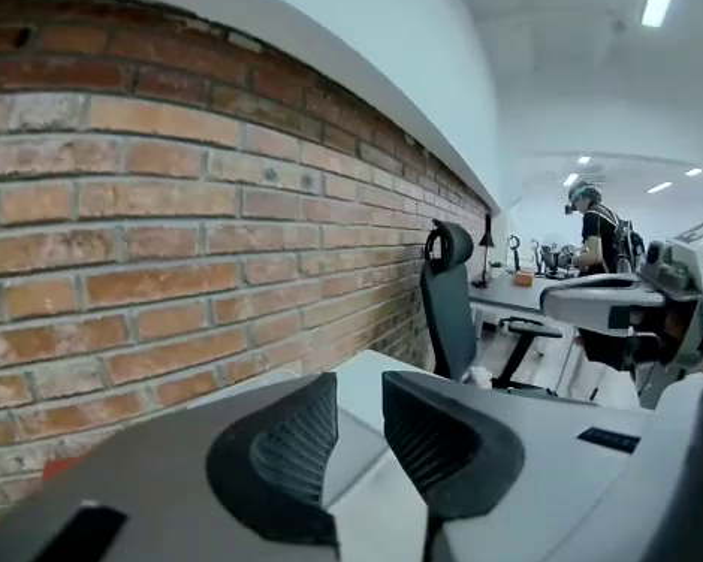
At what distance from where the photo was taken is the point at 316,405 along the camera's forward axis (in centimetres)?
9.1

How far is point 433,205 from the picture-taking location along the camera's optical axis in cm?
89.0

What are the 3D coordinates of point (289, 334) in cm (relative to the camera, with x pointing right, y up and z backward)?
(-12.6, -10.9, -44.7)

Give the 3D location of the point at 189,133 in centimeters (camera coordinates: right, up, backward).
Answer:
(-23.3, 20.6, -24.3)

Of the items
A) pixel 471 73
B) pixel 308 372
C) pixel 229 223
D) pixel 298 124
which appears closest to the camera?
pixel 229 223

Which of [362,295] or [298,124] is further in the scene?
[362,295]

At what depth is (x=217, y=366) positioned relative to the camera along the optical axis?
341 mm

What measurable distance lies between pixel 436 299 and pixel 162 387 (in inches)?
24.41

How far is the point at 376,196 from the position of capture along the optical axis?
58.8cm

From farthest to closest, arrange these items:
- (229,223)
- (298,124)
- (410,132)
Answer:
1. (410,132)
2. (298,124)
3. (229,223)

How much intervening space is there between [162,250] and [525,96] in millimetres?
2967

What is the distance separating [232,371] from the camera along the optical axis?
0.362 m

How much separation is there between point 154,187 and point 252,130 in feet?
0.585

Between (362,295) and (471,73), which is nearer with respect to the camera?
(362,295)

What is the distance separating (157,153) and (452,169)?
3.421ft

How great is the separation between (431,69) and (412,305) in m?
0.802

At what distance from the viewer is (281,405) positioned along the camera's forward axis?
8.2 centimetres

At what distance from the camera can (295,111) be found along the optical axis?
35.7 centimetres

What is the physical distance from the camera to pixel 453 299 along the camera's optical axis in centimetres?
71.0

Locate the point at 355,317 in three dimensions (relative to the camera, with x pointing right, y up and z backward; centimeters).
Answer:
(1.0, -9.9, -60.3)

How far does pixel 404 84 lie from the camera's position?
381 millimetres

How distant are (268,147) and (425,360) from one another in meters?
1.124

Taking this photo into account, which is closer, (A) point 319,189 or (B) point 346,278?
(A) point 319,189
